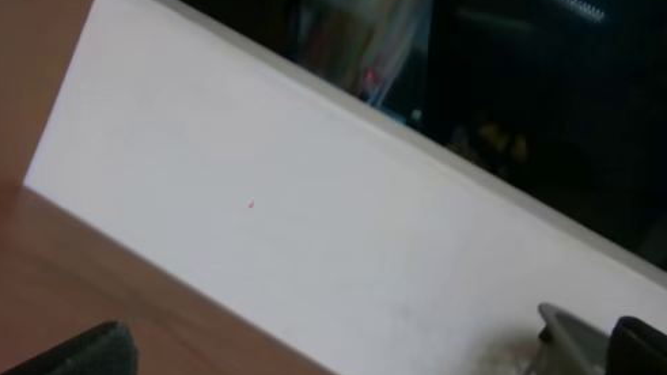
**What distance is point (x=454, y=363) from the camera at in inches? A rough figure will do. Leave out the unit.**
25

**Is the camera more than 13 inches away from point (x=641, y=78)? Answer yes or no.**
yes

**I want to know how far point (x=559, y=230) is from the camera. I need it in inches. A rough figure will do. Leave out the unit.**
23

